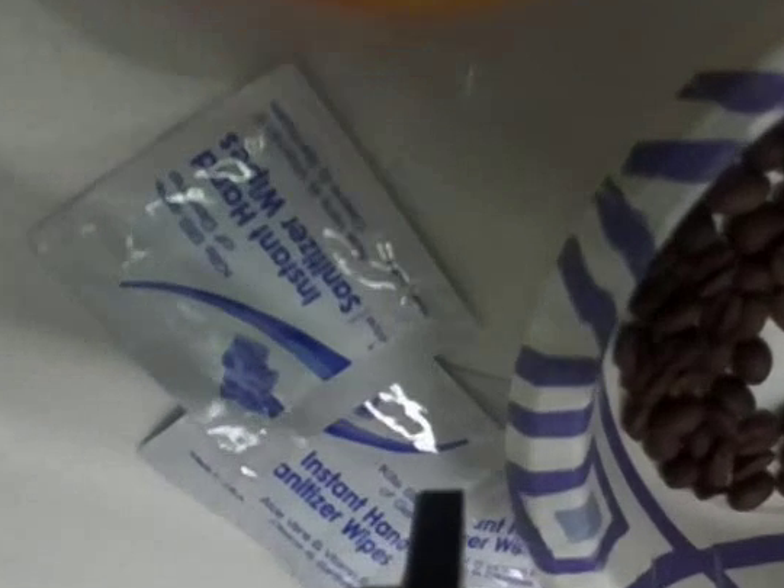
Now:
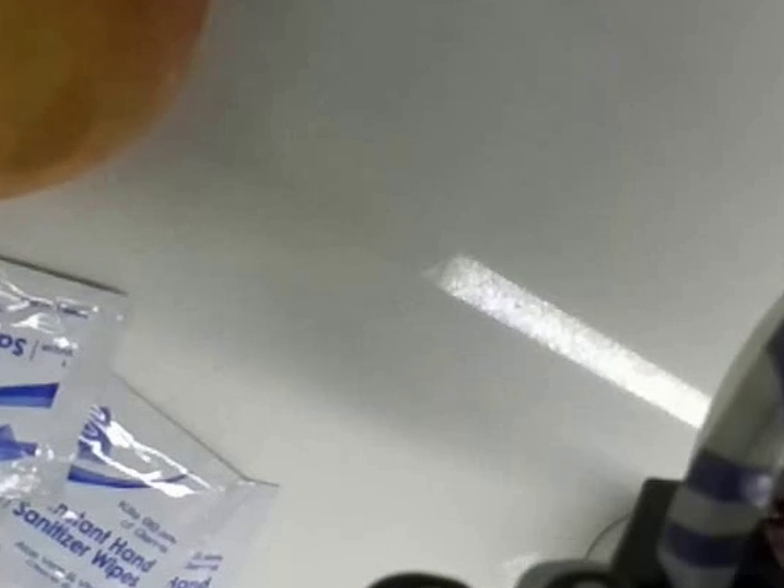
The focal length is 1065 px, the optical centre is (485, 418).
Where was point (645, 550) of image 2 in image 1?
on the gripper
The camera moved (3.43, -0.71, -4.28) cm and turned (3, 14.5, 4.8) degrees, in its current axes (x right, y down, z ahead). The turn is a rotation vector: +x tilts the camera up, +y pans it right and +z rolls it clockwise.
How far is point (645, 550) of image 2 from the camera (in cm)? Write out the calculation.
Same point in image 1: it moves with the camera, so can't triangulate
Depth by eye ≈ 14.3 cm
